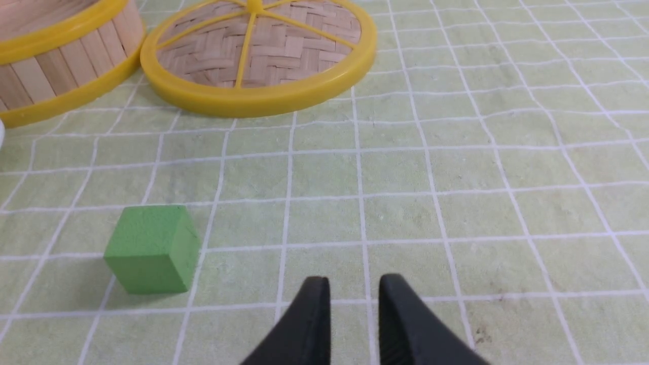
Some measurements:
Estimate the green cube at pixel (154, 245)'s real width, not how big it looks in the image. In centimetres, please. 5.1
